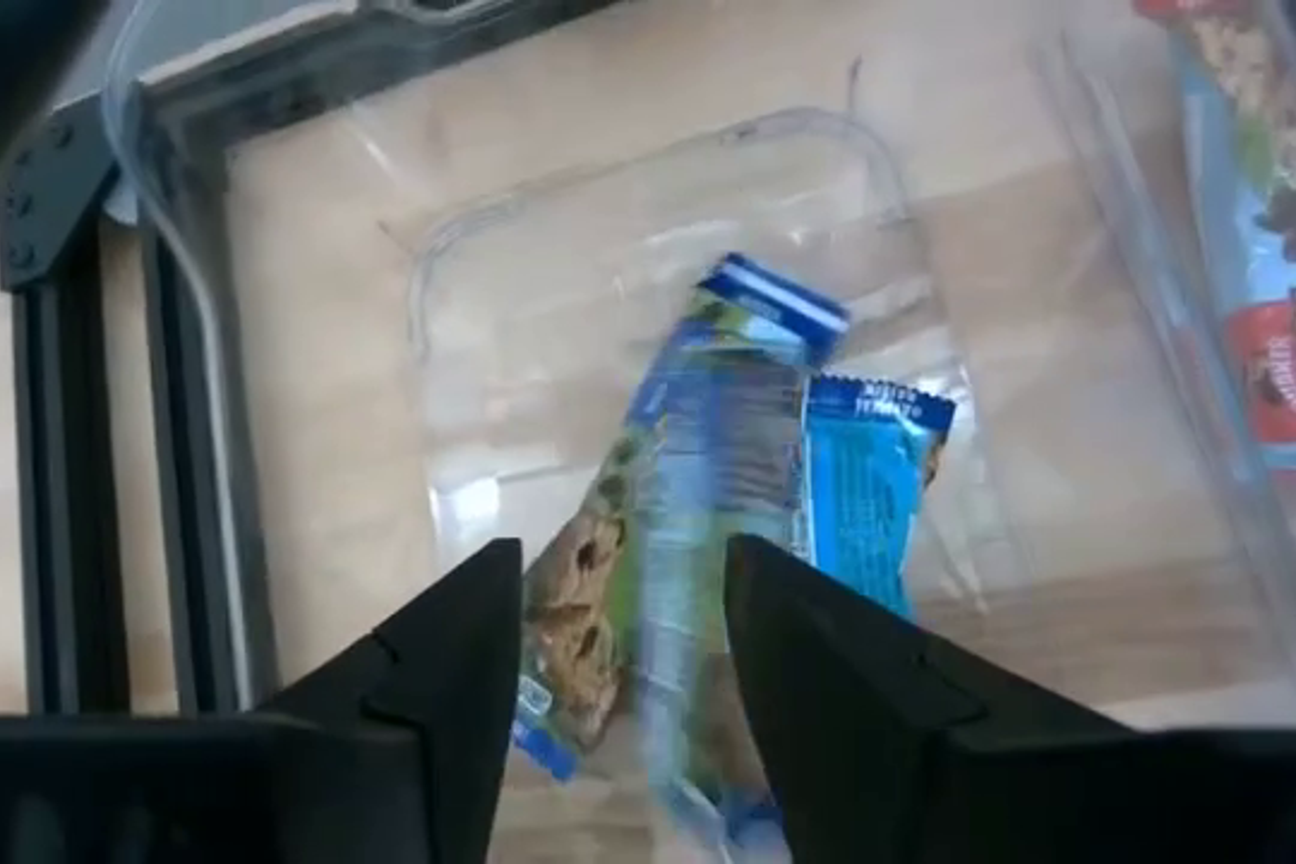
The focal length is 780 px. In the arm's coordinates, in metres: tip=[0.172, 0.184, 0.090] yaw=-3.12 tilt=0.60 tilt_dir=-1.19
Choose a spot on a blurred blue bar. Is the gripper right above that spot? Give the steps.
Blurred blue bar: at (709, 481)
Going straight down, the gripper lands at: (680, 587)
Offset right in the picture ~ 0.008 m
Offset up in the picture ~ 0.025 m
Picture right, in the arm's axes = (cos(yaw), sin(yaw)) = (cos(-3.12), sin(-3.12)) = (-1.000, -0.022)
Picture up, in the arm's axes = (-sin(yaw), cos(yaw)) = (0.022, -1.000)
Move = offset right * picture right + offset up * picture up = 0.008 * (-1.000, -0.022) + 0.025 * (0.022, -1.000) = (-0.007, -0.025) m
Target = tip + move = (0.172, 0.184) + (-0.007, -0.025) = (0.165, 0.159) m
Distance to move = sqrt((-0.007)**2 + (-0.025)**2) = 0.026 m
Lined up (within 0.02 m)? 0.026 >= 0.02, so no
